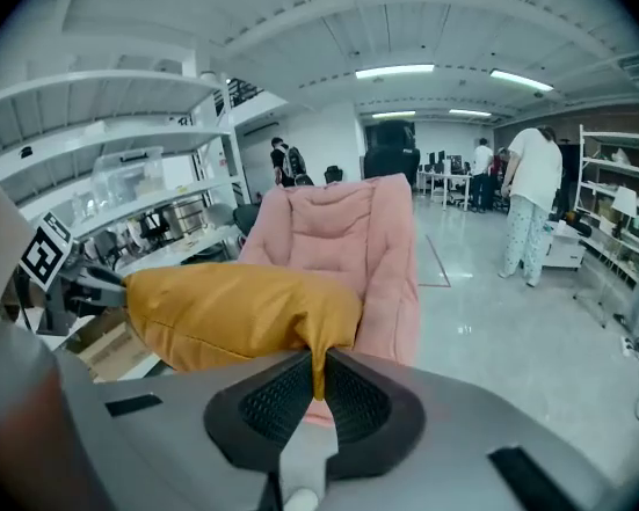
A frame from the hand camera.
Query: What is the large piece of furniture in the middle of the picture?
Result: It is a pink padded chair.
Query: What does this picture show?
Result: A gripper holds a mustard-yellow cushion-like item in front of a pink padded chair, in a bright white workshop with shelves and several people in the background.
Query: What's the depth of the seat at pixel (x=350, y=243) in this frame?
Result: approx. 0.68m
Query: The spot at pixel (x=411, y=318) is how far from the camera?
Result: approx. 0.35m
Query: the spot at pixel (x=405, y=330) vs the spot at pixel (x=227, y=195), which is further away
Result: the spot at pixel (x=227, y=195)
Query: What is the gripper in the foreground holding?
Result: A mustard-yellow cushion-like item
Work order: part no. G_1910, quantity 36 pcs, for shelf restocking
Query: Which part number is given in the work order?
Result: The part number is G_1910.
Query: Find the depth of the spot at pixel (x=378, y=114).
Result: approx. 3.99m
